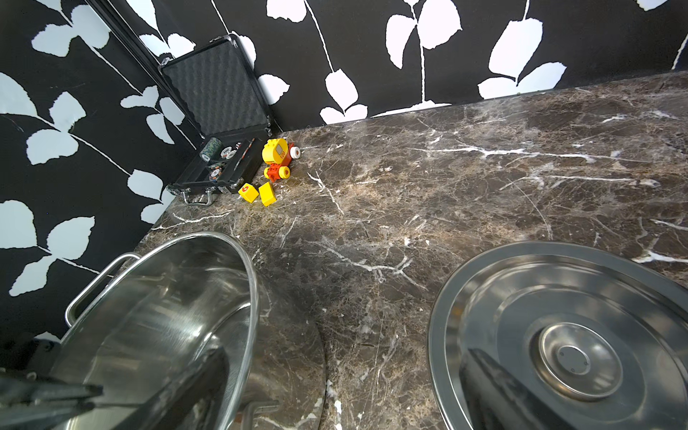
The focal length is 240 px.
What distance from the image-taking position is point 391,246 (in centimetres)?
37.2

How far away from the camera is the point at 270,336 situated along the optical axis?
0.631ft

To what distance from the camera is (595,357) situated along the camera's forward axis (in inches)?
8.47

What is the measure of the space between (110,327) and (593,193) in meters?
0.623

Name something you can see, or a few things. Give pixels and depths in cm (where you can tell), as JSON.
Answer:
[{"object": "flat steel lid", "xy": [558, 316], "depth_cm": 25.0}, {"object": "pot", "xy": [246, 267]}]

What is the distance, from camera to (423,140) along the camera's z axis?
1.574 feet

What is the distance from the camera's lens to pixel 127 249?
25.23 inches

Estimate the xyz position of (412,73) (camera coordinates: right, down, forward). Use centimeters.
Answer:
(15.1, -28.8, 50.2)

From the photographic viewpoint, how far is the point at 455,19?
16.44 inches

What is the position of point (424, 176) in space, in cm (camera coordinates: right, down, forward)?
(14.9, -7.5, 42.7)

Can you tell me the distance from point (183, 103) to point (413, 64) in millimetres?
652

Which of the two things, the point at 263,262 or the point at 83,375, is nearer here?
the point at 83,375

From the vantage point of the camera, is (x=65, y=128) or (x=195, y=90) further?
(x=195, y=90)

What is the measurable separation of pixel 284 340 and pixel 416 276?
19.7 cm

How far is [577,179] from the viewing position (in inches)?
13.09

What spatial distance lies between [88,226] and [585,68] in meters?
1.078

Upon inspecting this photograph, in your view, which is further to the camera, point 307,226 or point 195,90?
point 195,90

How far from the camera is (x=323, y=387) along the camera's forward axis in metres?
0.285
